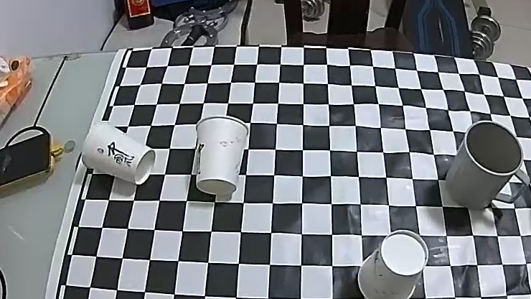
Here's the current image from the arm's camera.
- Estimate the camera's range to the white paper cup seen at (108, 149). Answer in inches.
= 21.5
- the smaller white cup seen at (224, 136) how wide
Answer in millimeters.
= 59
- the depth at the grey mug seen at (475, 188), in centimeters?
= 52.3
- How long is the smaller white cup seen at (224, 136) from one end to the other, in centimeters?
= 10.2
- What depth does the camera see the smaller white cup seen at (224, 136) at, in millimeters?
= 548
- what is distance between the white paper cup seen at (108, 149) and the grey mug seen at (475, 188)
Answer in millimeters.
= 475
